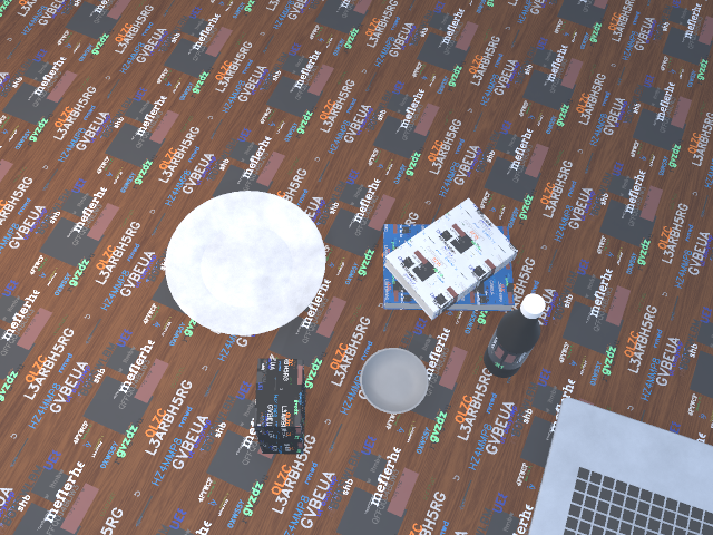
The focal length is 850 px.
The box at x=280, y=406 and the bowl at x=393, y=380: which of them is farther from the lens?
(A) the bowl
(B) the box

A

How far does the book at x=450, y=258 sit from the spot at x=630, y=513?
(A) 4.41 m
(B) 0.98 m
(C) 0.46 m
(D) 2.08 m

C

Camera-to-bottle at x=515, y=338 range?
(A) 0.66 m
(B) 3.96 m
(C) 1.20 m
(D) 2.18 m

C

Compute the depth of the spot at x=167, y=258 in camera coordinates.
(A) 1.38 m
(B) 1.97 m

A

The spot at x=630, y=513 is how far from the camera?
(A) 1.24 m
(B) 0.16 m
(C) 0.32 m
(D) 0.63 m

A

